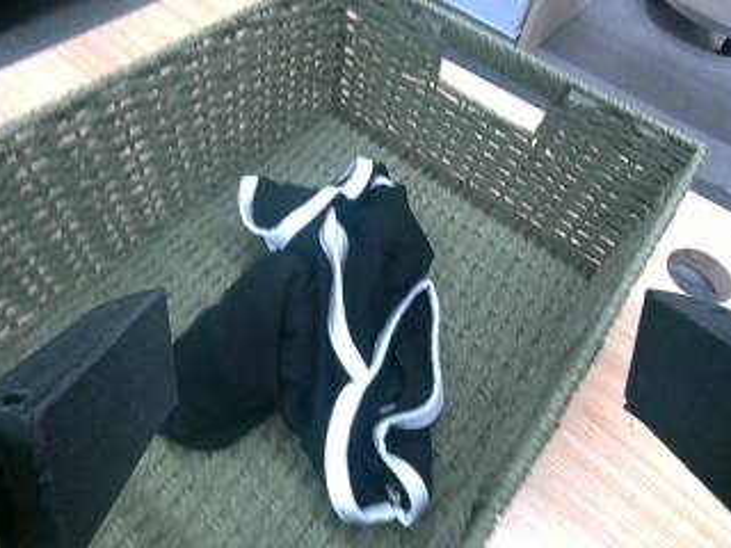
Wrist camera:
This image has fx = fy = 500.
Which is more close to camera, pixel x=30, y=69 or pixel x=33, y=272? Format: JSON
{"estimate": "pixel x=33, y=272"}
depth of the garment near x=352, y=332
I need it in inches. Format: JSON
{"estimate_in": 10.2}
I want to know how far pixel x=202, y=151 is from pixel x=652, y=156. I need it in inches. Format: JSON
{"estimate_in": 10.8}
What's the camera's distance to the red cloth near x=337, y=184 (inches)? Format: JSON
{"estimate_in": null}
